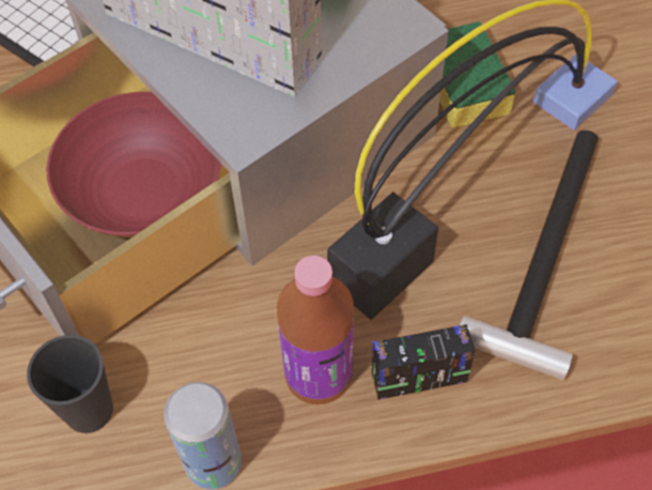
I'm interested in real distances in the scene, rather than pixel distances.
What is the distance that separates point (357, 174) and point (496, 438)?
0.281 meters

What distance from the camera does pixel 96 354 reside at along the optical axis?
89.5 centimetres

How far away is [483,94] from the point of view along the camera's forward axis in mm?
1107

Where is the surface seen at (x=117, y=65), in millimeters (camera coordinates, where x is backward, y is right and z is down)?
(-1094, -229, -196)

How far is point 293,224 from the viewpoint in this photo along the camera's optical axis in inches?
41.04

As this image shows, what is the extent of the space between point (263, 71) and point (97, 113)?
0.765ft

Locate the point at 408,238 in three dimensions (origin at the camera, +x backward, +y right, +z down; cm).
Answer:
(-97.4, 8.1, -0.7)

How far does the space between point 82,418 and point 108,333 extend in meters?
0.106

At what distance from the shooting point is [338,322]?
843 mm

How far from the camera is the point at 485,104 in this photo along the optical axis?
111.2 centimetres

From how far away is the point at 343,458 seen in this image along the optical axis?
0.936m

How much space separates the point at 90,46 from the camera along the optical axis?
1047 millimetres

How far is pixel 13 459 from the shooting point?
3.086 feet

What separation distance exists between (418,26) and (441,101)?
6.63 inches

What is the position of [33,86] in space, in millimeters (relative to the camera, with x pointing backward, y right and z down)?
(-1031, -301, -164)

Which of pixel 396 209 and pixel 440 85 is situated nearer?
pixel 440 85

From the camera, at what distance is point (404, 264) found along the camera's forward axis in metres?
0.976

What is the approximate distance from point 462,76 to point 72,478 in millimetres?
594

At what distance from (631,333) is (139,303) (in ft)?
1.611
